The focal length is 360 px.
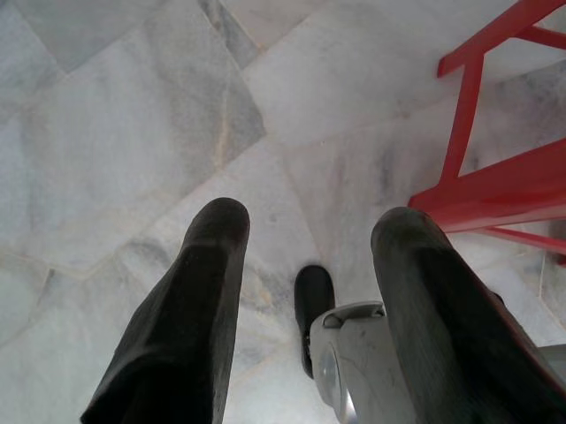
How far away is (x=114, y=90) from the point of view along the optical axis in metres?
0.691

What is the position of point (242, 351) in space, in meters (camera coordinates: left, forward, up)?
(0.077, 0.654, -0.257)

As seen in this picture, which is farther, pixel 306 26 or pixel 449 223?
pixel 306 26

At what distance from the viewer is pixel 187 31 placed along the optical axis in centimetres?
69.2

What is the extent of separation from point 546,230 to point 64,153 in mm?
927

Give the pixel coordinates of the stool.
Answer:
(504, 190)

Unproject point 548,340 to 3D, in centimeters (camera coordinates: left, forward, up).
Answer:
(-48.5, 64.9, -23.8)

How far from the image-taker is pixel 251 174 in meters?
0.672

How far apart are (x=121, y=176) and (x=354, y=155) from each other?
1.455 ft

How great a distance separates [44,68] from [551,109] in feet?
3.230

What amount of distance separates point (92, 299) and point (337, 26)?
27.61 inches

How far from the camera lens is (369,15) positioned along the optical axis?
0.689 meters

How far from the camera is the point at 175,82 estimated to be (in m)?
0.687

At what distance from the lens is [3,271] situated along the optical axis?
2.224ft

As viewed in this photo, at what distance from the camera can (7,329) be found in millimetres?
672

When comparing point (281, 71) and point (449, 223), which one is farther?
point (281, 71)

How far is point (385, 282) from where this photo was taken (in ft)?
0.298
